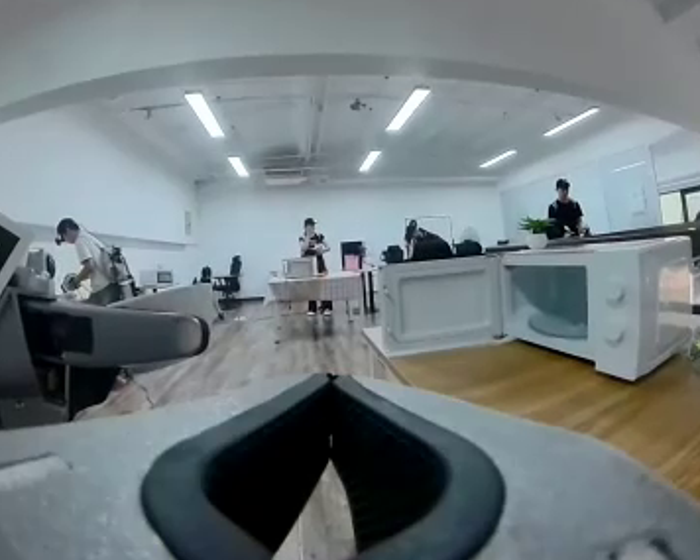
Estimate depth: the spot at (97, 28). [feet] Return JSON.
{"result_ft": 3.5}
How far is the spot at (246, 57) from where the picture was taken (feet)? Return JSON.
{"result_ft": 4.2}
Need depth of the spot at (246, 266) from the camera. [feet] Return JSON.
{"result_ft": 16.9}
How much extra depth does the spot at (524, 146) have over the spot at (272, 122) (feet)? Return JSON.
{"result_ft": 3.1}
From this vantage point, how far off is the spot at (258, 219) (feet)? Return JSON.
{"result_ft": 16.7}
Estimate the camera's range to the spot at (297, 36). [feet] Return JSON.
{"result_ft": 4.3}
